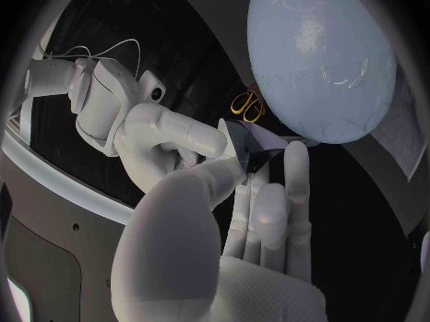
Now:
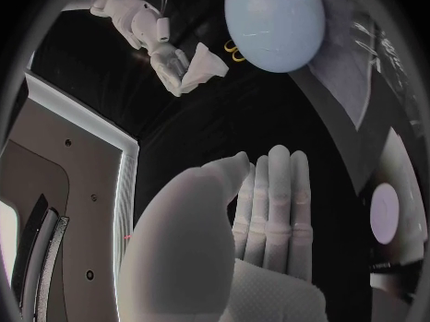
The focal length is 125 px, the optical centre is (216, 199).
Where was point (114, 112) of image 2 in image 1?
[120, 190]
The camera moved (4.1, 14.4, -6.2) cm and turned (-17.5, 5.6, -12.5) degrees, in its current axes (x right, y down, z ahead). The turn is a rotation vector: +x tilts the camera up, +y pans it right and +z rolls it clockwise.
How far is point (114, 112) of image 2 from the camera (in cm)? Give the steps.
In image 1: (120, 190)
Lens distortion: too large to triangulate
Estimated depth ≈ 100.1 cm
